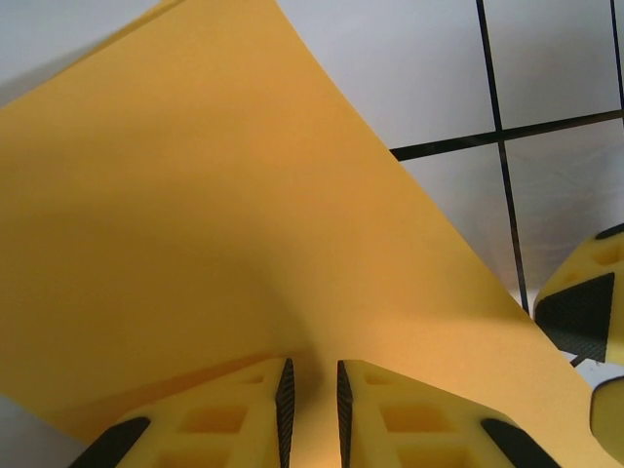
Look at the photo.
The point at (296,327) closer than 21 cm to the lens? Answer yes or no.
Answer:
yes
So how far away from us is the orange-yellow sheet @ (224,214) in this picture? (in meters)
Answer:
0.088 m
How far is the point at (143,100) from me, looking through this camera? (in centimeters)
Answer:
7.9 cm
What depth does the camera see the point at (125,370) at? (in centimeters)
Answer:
7.8 cm
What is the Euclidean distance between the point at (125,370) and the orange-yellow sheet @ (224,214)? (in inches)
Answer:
1.5 in
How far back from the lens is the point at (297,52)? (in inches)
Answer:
3.8 in
